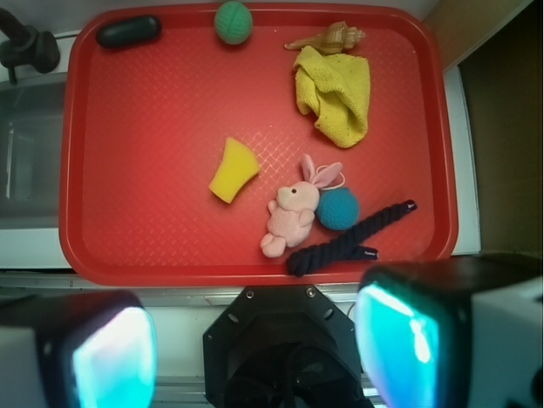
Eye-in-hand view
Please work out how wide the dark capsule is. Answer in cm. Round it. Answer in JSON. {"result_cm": 3}
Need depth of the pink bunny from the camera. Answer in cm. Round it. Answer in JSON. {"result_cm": 27}
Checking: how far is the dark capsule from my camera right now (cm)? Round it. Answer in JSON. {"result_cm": 29}
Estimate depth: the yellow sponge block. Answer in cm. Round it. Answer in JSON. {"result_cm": 28}
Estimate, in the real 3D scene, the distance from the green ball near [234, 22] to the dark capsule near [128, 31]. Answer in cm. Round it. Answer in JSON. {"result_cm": 11}
